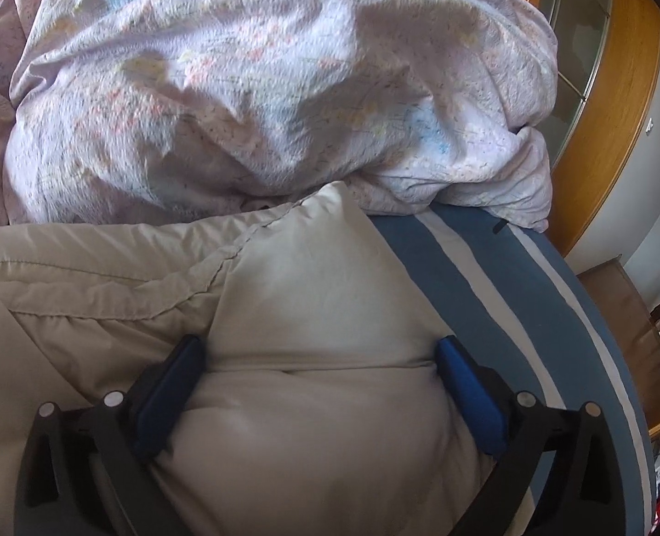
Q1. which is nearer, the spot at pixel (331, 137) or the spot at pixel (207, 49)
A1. the spot at pixel (207, 49)

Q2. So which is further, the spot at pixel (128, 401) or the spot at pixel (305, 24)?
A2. the spot at pixel (305, 24)

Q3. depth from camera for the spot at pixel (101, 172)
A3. 4.4 in

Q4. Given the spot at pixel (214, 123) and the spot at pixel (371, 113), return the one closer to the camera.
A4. the spot at pixel (214, 123)

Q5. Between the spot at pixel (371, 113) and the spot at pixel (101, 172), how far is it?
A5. 6.5 in

